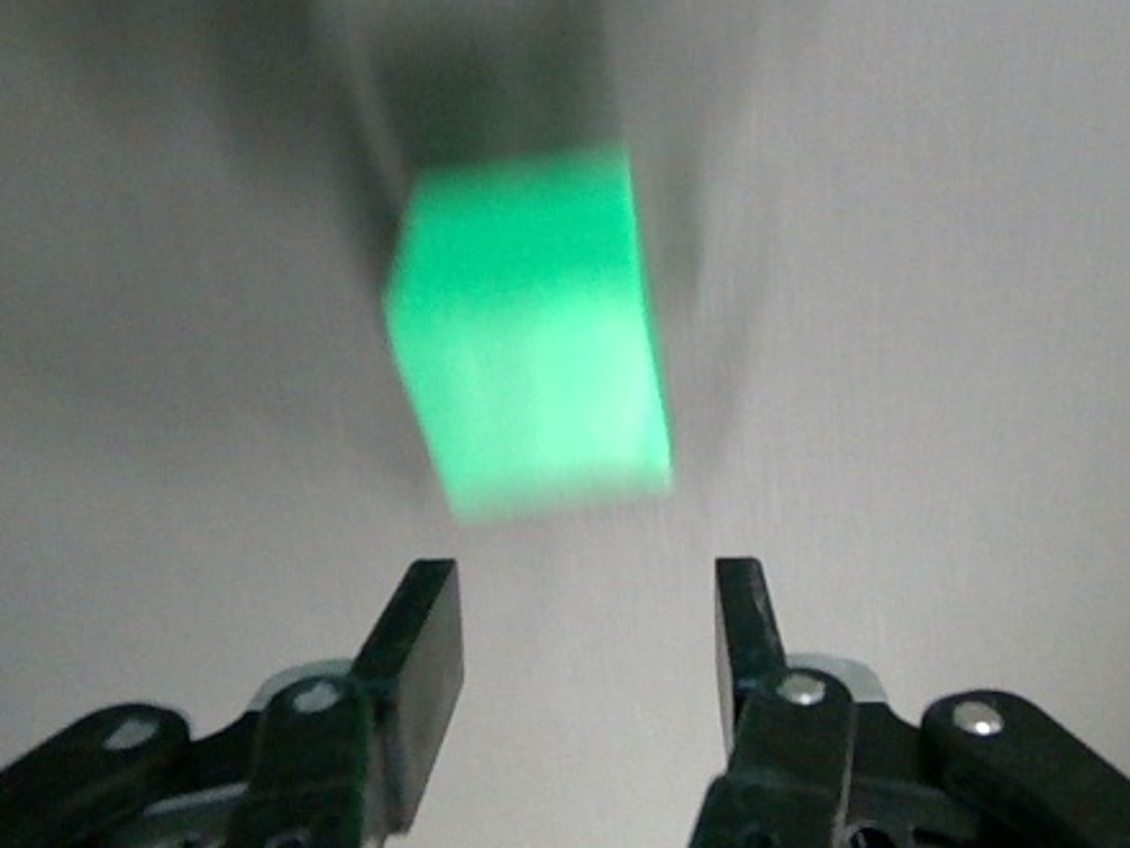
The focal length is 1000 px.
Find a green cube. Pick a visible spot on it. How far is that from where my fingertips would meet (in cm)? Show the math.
Where the fingertips would meet: at (588, 657), depth ≈ 16.4 cm
Green cube: at (521, 329), depth ≈ 12.8 cm
Forward = object depth - fingertip depth = 12.8 - 16.4 = -3.6 cm
Right of the fingertips ≈ -0.6 cm
Down from the fingertips ≈ -5.6 cm
Total distance = √(forward² + right² + down²) = √((-3.6)² + (-0.6)² + (-5.6)²) = 6.7 cm
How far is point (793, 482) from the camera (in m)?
0.198
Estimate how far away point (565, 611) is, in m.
0.217
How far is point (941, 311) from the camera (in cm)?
17.6
